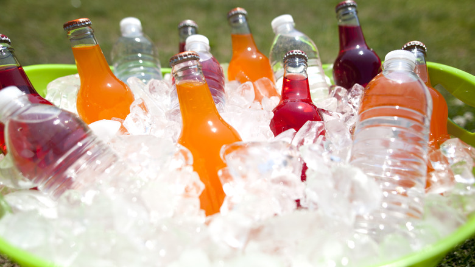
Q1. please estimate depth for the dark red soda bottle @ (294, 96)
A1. Close to 55cm.

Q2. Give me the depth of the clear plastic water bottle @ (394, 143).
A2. It's about 47cm away.

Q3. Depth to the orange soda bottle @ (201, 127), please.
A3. About 48cm from the camera.

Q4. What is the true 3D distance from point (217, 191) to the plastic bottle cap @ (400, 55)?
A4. 23cm

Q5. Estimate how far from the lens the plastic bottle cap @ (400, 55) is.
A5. 51cm, roughly.

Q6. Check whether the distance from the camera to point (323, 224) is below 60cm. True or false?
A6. true

